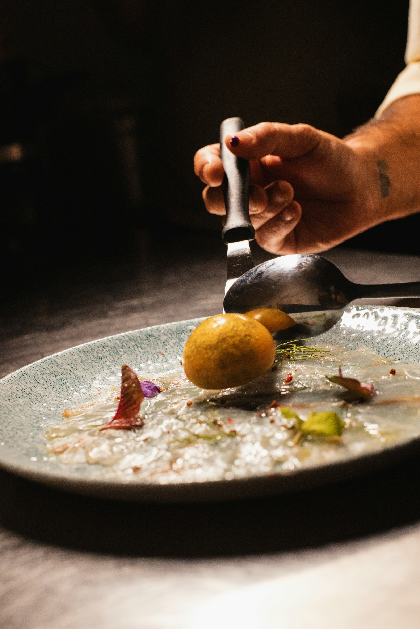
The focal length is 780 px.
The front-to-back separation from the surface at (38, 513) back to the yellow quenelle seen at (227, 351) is 81 mm.
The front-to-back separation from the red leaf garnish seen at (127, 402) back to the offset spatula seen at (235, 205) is 170 mm.
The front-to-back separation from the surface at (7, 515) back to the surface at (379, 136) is 458 mm.
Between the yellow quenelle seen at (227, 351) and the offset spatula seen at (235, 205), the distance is 191 mm.
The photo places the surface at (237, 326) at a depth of 488 mm.
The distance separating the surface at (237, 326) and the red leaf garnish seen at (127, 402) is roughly 83 mm.
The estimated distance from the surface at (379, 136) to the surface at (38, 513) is 613 mm.
